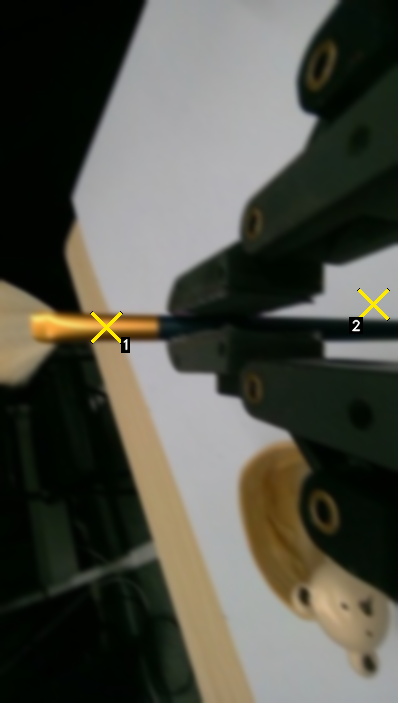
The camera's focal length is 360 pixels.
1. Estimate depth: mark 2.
Approximately 0.210 meters.
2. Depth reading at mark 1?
Approximately 0.094 meters.
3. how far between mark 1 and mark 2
Approximately 0.174 meters.
